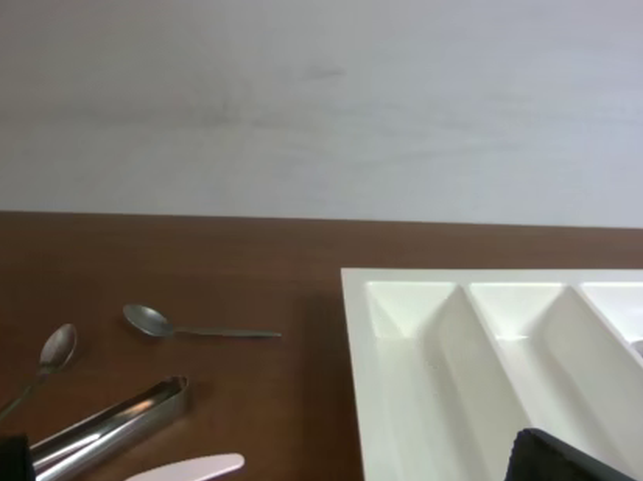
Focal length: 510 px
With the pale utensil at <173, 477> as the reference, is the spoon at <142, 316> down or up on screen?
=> up
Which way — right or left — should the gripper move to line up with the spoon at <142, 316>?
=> left
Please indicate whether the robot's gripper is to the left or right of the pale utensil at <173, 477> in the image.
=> right
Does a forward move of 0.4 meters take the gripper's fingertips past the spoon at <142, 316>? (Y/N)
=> Y
